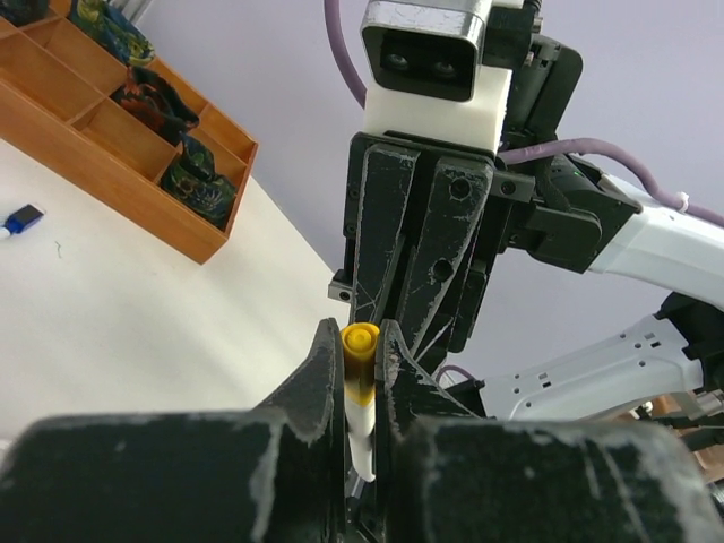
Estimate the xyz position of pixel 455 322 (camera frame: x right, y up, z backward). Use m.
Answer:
(0.042, -0.025, -0.215)

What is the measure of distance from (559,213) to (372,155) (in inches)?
5.28

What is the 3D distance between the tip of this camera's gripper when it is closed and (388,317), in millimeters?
34

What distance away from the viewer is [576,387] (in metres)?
0.41

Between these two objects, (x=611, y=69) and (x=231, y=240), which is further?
(x=611, y=69)

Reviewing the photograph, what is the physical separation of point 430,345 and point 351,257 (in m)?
0.06

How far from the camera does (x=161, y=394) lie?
1.174 feet

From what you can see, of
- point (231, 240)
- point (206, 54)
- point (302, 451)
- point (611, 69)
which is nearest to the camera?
point (302, 451)

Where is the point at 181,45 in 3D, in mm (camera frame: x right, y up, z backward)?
(-312, 375, -728)

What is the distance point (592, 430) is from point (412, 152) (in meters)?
0.15

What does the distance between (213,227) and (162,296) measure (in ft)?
0.29

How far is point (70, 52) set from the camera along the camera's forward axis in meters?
0.48

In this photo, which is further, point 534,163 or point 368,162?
point 534,163

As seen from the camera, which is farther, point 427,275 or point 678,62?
point 678,62

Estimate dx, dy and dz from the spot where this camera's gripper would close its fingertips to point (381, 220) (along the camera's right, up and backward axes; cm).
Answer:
(0.8, 4.0, -3.0)

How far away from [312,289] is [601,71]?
50.8cm

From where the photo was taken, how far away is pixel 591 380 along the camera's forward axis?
0.41 meters

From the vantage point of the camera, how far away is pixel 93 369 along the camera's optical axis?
0.33 m

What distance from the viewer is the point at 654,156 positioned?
0.63 metres

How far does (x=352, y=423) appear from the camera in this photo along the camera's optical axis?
0.15 m

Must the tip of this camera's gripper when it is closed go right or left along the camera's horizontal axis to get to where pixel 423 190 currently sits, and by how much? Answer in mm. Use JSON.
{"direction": "right", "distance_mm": 25}

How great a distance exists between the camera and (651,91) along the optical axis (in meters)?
0.60

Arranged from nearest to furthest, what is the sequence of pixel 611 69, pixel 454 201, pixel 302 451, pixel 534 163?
pixel 302 451
pixel 454 201
pixel 534 163
pixel 611 69

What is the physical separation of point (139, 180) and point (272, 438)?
0.44m

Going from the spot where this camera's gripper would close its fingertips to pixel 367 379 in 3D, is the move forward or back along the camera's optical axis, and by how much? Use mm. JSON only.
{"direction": "back", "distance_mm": 19}

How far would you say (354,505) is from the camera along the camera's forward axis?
0.45 meters

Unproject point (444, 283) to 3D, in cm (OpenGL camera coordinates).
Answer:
(3.0, -0.5, -17.6)
